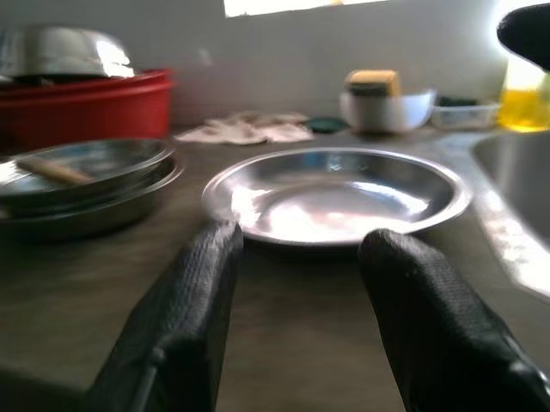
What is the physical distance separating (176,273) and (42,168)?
197 mm

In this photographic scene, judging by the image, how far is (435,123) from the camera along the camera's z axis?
1.719 feet

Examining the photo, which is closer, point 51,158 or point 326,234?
point 326,234

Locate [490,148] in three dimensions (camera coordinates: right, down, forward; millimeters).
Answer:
(265, -68, 435)

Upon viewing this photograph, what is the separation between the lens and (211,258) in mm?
73

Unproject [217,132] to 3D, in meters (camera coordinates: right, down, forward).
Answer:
(-0.103, -0.120, 0.596)

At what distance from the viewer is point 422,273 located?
0.070m

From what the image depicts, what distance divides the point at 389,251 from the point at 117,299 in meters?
0.169

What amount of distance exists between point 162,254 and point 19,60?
41.0 cm

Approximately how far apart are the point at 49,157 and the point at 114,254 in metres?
0.157

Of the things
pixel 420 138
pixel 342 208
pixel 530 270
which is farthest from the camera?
pixel 420 138

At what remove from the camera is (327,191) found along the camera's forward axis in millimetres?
311

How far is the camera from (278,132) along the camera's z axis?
56.1 cm

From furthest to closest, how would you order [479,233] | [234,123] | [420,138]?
[234,123], [420,138], [479,233]

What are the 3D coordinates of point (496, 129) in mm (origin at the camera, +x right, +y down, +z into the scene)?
(318, -107, 508)

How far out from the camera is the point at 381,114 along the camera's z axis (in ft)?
1.625

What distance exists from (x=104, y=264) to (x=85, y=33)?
1.387ft

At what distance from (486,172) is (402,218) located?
0.492 feet

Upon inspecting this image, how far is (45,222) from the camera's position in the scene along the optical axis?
0.239 m

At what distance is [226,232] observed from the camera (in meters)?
0.089

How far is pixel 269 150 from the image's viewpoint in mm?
488

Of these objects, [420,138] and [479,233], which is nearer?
[479,233]
